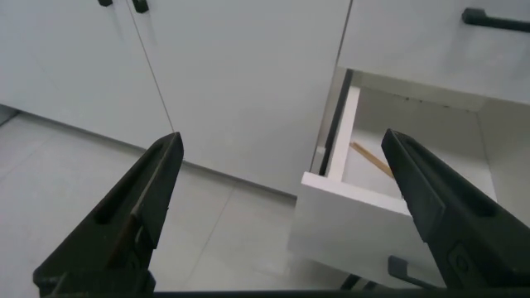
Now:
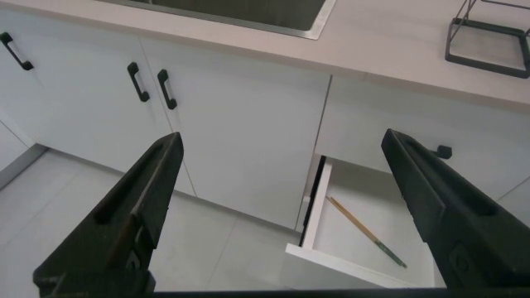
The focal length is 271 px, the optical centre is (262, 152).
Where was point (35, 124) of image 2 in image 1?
out of view
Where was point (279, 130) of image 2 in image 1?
[287, 29]
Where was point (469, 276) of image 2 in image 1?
on the gripper
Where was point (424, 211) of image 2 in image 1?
on the gripper
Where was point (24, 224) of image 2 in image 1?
out of view
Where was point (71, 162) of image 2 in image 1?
[42, 128]
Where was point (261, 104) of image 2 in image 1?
out of view
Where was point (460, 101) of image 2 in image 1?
out of view
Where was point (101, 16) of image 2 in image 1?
out of view
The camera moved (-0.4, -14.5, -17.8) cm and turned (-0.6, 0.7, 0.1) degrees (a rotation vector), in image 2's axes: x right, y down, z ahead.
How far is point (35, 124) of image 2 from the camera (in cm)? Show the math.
In image 1: out of view, so can't triangulate
Depth ~ 98.3 cm
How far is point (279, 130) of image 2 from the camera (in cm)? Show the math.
In image 1: (287, 29)
Lens distortion: small
Corrected for the turn = (287, 29) rotated by (0.6, -0.7, -0.1) degrees = (284, 26)
Disparity in y = 26 - 130 = -104 px
Pixels from centre = 26 - 152 = -126 px
Depth = (focal length * move down - pixels from centre * move ahead) / disparity = (271 * (-14.5) - (-126) * (-17.8)) / (-104) = (-3929.5 - 2242.8) / (-104) = -6172.3 / (-104) = 59.3 cm
